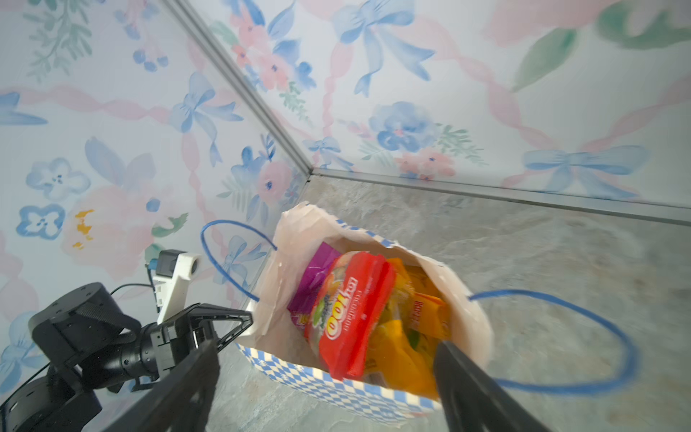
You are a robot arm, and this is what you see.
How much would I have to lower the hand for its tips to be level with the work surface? 43.0 cm
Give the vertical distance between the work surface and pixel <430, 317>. 13.8 cm
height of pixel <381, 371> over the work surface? 20.1 cm
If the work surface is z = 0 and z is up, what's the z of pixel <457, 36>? 30.8 cm
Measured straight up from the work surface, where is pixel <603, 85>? 20.8 cm
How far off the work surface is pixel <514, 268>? 0.0 cm
